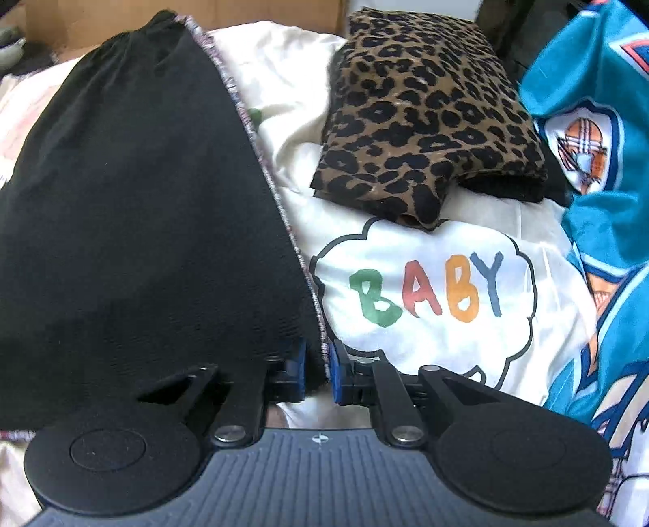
The point at (102,243) appears at a camera distance of 0.177 m.
Between the point at (533,277) and the point at (515,281), the distance is 0.023 m.
Of the point at (164,475) and the point at (515,281), the one nearer the lens is the point at (164,475).
The distance from the camera to the point at (388,156) comes out to 0.222 m.
